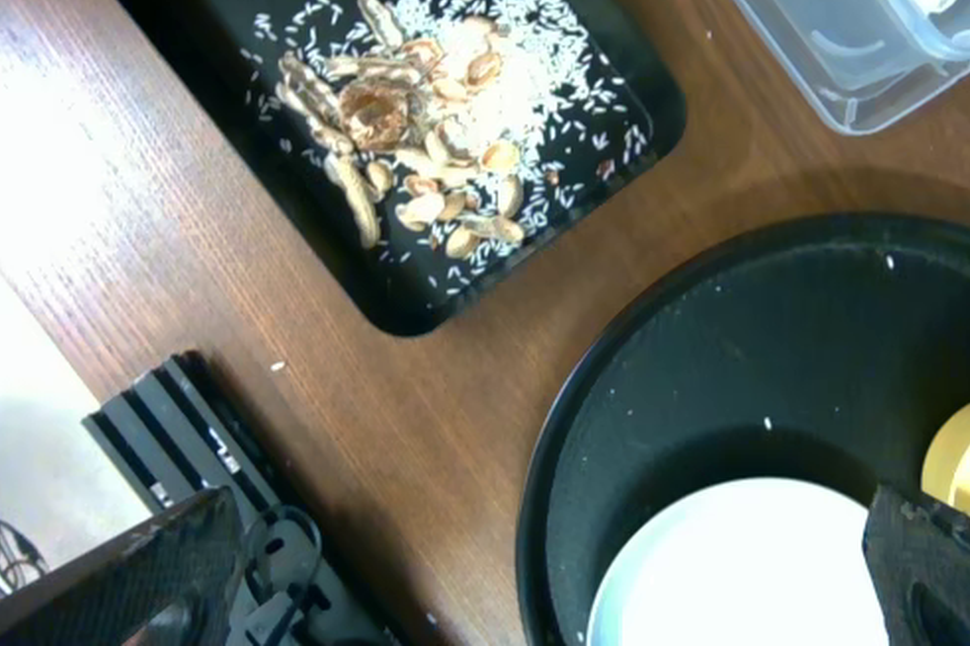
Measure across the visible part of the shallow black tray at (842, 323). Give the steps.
Actual size: about 15.4 cm
Edges: (750, 233), (839, 489)
Size in pixels = sqrt((839 - 750)^2 + (489 - 233)^2) = 271 px
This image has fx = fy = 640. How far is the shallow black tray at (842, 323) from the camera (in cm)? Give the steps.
Distance from the camera = focal length * actual size / size in pixels = 640 * 15.4 / 271 = 36.4 cm
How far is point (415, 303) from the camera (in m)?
0.349
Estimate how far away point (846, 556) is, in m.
0.355
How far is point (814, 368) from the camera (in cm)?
35.5
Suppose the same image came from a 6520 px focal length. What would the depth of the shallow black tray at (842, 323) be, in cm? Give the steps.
Distance from the camera = focal length * actual size / size in pixels = 6520 * 15.4 / 271 = 370.5 cm
